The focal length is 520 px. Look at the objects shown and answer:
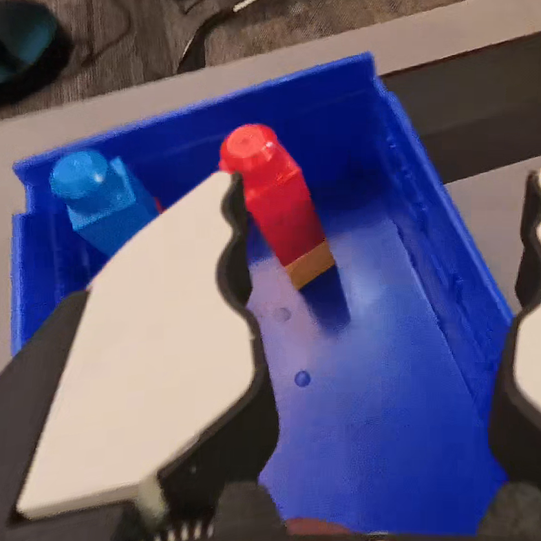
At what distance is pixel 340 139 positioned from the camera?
344 mm

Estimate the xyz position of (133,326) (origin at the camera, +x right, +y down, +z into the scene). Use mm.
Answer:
(-19, 8, 89)

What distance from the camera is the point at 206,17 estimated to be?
1576 mm

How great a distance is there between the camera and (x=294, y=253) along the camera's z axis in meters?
0.313

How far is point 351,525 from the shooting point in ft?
0.961

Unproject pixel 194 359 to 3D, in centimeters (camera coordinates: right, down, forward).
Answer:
(-0.9, 1.2, 8.2)

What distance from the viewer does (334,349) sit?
0.333 meters

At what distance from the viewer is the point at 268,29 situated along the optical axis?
59.27 inches

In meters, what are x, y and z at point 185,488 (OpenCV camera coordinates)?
(-0.009, 0.026, 0.071)

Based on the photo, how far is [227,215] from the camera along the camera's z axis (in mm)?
112

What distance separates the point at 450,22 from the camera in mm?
423

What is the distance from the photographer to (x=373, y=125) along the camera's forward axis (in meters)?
0.331
